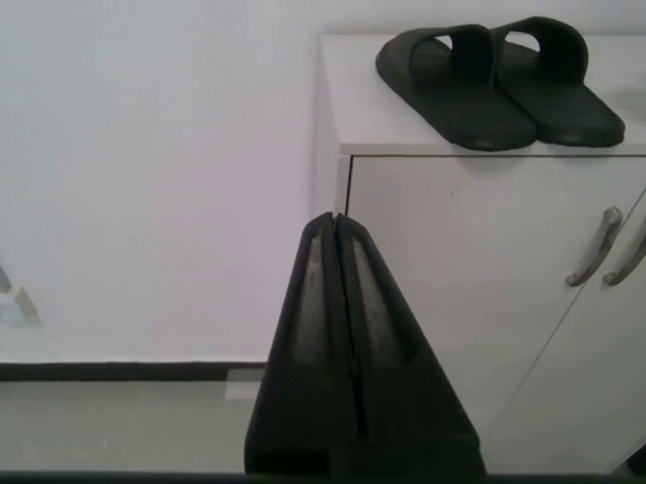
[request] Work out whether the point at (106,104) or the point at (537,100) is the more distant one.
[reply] point at (106,104)
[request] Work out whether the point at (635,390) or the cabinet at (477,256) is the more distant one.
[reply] point at (635,390)
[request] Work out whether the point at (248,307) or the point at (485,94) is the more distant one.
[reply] point at (248,307)
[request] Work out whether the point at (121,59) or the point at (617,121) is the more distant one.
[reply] point at (121,59)
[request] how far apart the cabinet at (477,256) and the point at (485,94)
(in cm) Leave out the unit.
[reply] 11.2
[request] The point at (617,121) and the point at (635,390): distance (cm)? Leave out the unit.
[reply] 36.2
